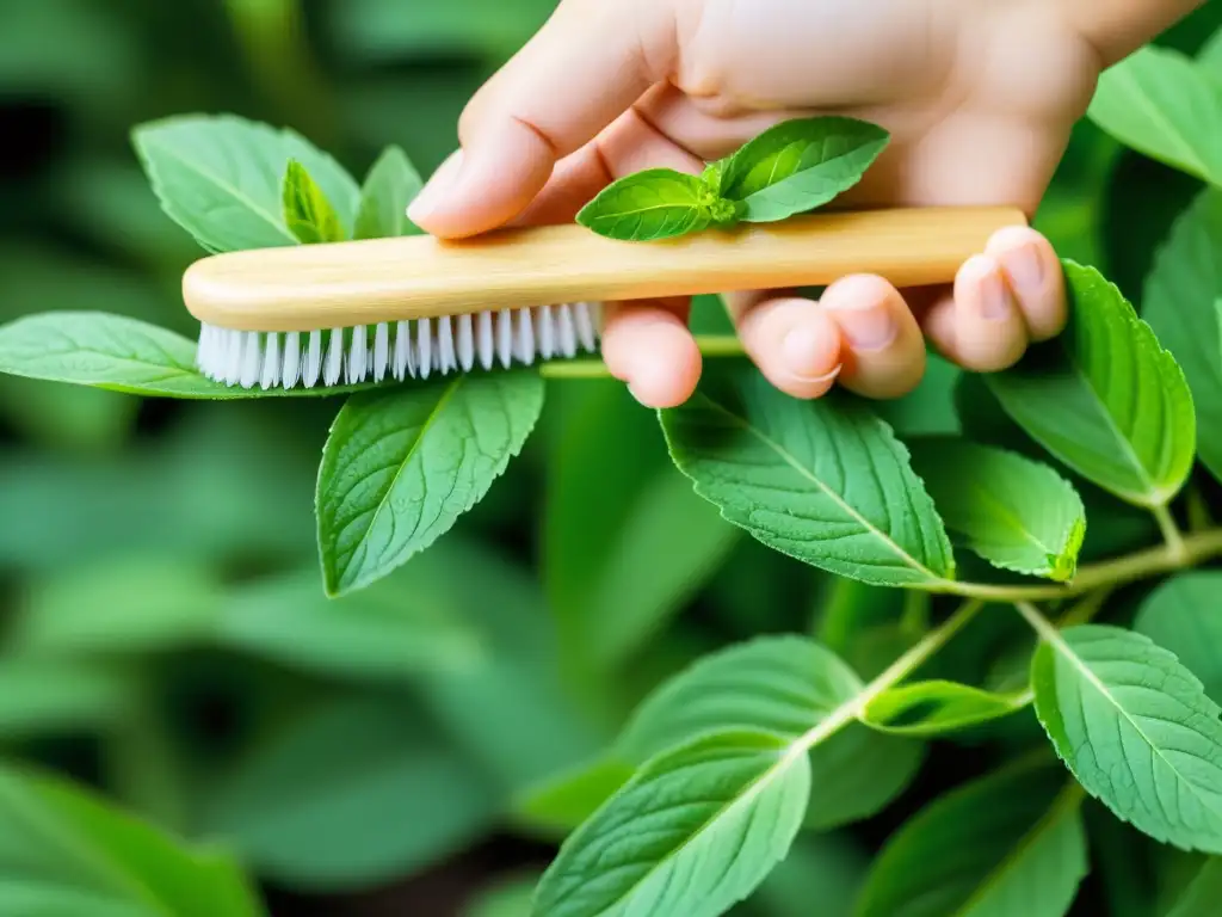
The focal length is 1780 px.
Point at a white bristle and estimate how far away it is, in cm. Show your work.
Pixel: (397, 346)
Edge pixels: (199, 364), (596, 332)
Apparent span = √((596 − 199)² + (364 − 332)²) = 398 px
Physical span ≈ 8.2 cm
Depth = focal length × physical span ÷ apparent span = 1780 × 8.2 ÷ 398 = 36.7 cm
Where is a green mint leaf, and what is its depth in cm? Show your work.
Pixel: (782, 711)
Edge pixels: (662, 683), (917, 767)
Apparent span = √((917 − 662)² + (767 − 683)²) = 268 px
Physical span ≈ 6.0 cm
Depth = focal length × physical span ÷ apparent span = 1780 × 6.0 ÷ 268 = 39.9 cm
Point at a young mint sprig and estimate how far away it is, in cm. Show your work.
Pixel: (741, 184)
Edge pixels: (581, 225), (887, 142)
Apparent span = √((887 − 581)² + (225 − 142)²) = 317 px
Physical span ≈ 6.5 cm
Depth = focal length × physical span ÷ apparent span = 1780 × 6.5 ÷ 317 = 36.5 cm
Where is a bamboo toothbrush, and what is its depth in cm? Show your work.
Pixel: (524, 293)
Edge pixels: (201, 336), (1019, 219)
Apparent span = √((1019 − 201)² + (336 − 219)²) = 826 px
Physical span ≈ 16.7 cm
Depth = focal length × physical span ÷ apparent span = 1780 × 16.7 ÷ 826 = 36.0 cm
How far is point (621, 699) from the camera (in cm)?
54.8
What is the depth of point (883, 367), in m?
0.366
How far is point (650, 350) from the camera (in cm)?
36.3
